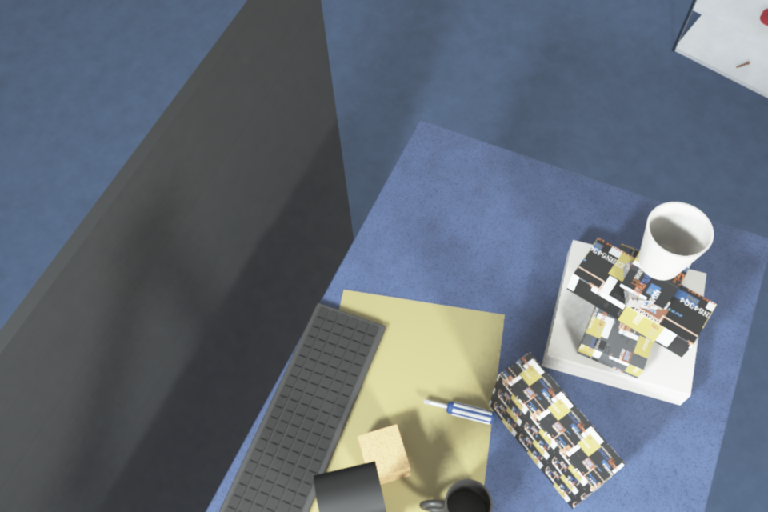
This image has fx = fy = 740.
Q1. what's the real distance the screwdriver at 466,411 to the mug at 462,498
Give it in mm. A rough figure will do. Answer in a sentence.
A1. That's roughly 135 mm.

Q2. what's the real distance the box at 386,453 to point 102,25
Give it in mm. A rough figure will do. Answer in a sentence.
A2. That's roughly 2294 mm.

Q3. what's the real distance the keyboard at 306,414 to point 57,338
Give it in mm. A rough figure will do. Answer in a sentence.
A3. That's roughly 412 mm.

Q4. what's the real distance point 690,468 to point 548,450
Give it in mm. A rough figure will do. Answer in a sentence.
A4. That's roughly 263 mm.

Q5. what's the real distance point 314,222 to point 505,417
Give it in mm. A rough figure will do. Answer in a sentence.
A5. That's roughly 771 mm.

Q6. what depth is point 314,222 at
Give it in mm. A rough figure will do. Answer in a sentence.
A6. That's 1779 mm.

